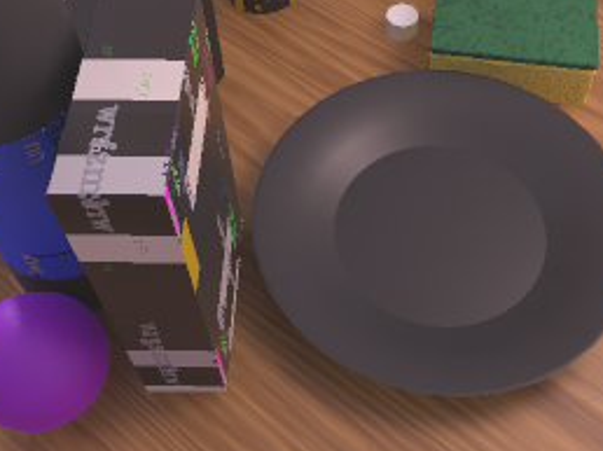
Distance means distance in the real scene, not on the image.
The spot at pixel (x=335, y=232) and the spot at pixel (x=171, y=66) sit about 8 in from each other.
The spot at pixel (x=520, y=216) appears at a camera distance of 19 in.
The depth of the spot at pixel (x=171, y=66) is 12 in.
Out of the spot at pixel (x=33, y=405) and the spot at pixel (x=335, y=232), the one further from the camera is the spot at pixel (x=335, y=232).
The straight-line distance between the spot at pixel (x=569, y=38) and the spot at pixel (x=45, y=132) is 13 in.
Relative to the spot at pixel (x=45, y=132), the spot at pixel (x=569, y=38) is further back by 6 in.
